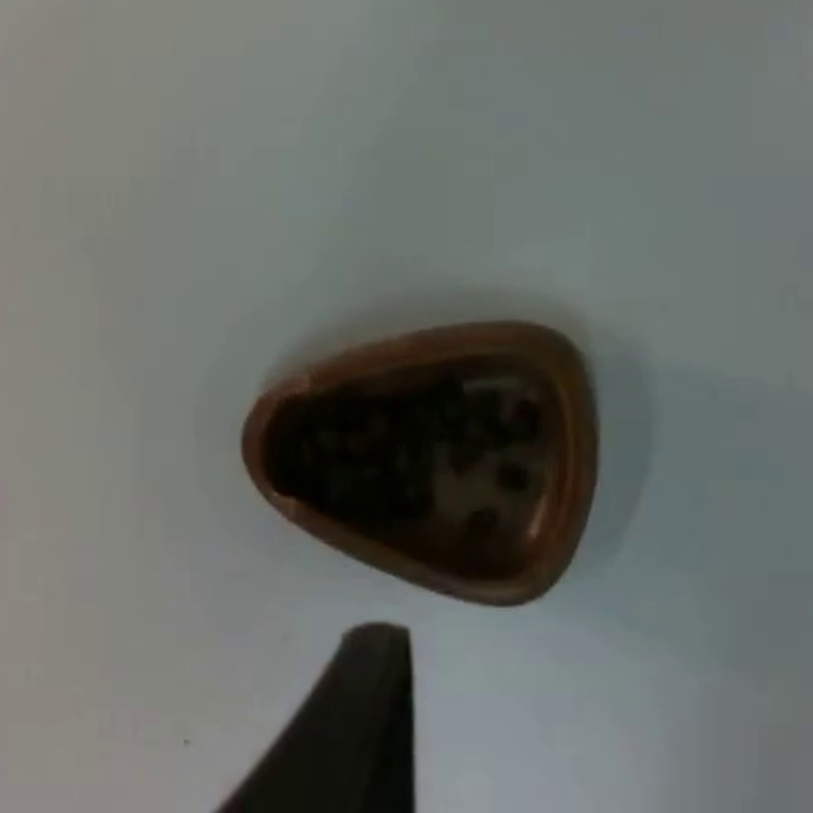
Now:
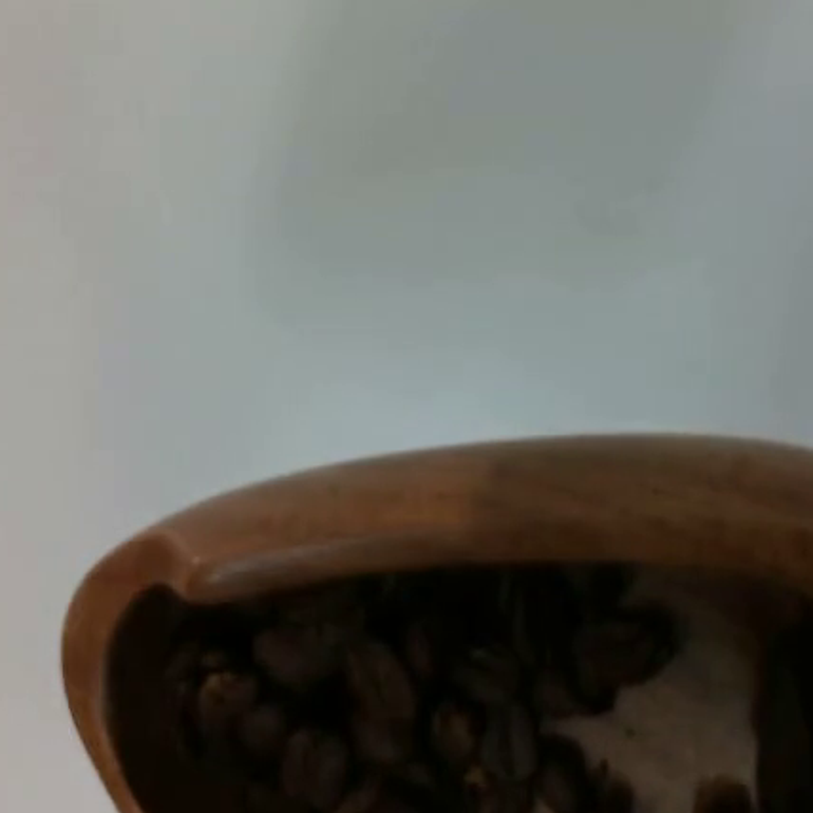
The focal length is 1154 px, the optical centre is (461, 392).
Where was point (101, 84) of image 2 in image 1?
[183, 239]
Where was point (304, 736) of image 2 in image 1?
moved
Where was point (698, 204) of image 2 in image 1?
[696, 328]
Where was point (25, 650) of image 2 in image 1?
[105, 738]
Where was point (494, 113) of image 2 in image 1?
[517, 255]
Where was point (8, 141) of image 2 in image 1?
[103, 288]
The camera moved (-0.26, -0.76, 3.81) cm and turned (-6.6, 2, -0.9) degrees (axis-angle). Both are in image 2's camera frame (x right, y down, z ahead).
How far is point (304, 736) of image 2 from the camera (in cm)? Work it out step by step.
Match in image 1: it moved, so can't triangulate
Depth by eye ~ 12.2 cm
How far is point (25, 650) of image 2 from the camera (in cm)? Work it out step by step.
Match in image 1: (105, 738)
Lens distortion: small
Without the rotation = (105, 738) rotated by (6.6, -2, 0.9) degrees = (66, 595)
Shift in y = 595 - 650 = -55 px
Pixels from centre = 595 - 392 = 203 px
Depth = (focal length * move down - pixels from centre * move ahead) / shift = (1154 * (-0.76) - 203 * 3.81) / (-55) = (-877.04 - 773.43) / (-55) = -1650.47 / (-55) = 30.0 cm
